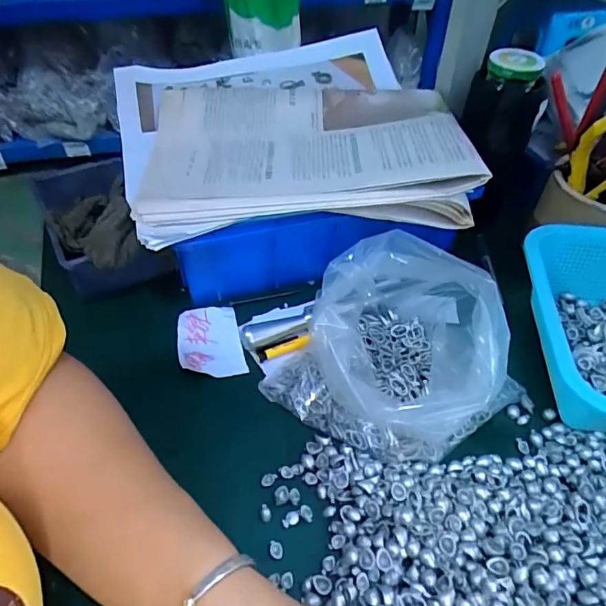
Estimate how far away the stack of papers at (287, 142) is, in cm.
49.6
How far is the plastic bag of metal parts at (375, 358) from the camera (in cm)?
37.3
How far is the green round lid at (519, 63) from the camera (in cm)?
44.5
